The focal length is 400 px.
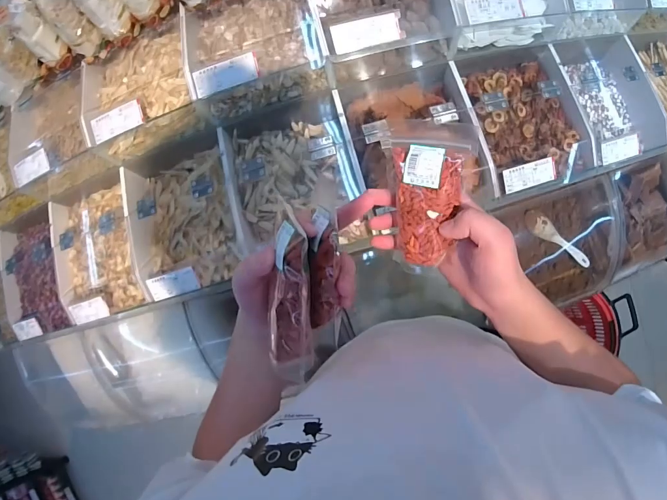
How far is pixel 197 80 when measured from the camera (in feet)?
1.643

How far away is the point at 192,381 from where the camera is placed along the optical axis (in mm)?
887

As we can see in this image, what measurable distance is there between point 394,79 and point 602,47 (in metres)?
0.463

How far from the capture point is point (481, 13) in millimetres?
475

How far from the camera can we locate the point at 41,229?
0.705 metres

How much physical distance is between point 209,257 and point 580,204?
0.809m

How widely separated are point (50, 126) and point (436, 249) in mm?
737

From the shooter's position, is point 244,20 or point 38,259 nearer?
point 244,20

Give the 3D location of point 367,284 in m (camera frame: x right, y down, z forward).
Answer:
(0.080, 0.082, 0.958)

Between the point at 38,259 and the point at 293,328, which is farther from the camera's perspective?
the point at 38,259

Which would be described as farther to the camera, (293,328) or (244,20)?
(244,20)

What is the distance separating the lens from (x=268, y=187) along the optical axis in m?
0.616

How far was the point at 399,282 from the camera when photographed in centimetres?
91.5

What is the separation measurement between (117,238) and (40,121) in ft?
0.980

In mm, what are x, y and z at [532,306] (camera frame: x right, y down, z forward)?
(182, 56, 337)

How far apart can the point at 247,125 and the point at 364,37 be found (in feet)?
0.831

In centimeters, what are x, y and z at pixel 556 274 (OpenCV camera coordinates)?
(52.6, 6.6, 85.1)

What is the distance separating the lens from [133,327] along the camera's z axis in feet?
2.949

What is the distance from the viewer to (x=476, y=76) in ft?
2.038

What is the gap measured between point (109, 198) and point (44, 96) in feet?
0.852

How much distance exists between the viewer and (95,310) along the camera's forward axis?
0.612 meters
